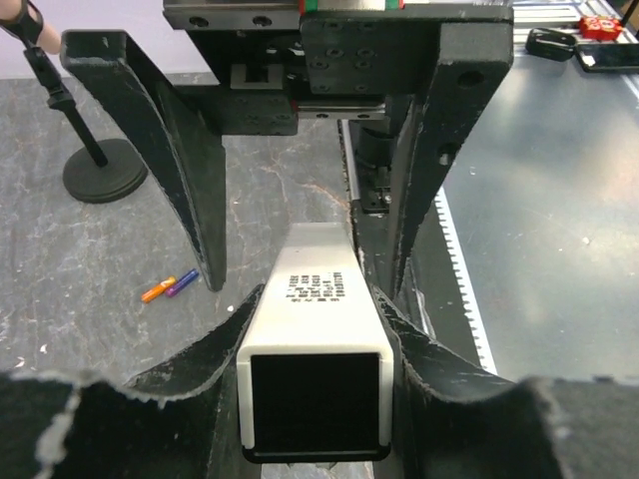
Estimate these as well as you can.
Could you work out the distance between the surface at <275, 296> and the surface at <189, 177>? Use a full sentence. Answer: Between the surface at <275, 296> and the surface at <189, 177>, the distance is 7.9 centimeters.
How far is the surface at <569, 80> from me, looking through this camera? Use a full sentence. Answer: The surface at <569, 80> has a depth from the camera of 74.8 centimeters.
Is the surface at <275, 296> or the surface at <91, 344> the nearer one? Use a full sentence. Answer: Looking at the surface at <275, 296> and the surface at <91, 344>, what sits nearer the lens is the surface at <275, 296>.
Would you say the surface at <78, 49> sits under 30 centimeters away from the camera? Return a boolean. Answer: true
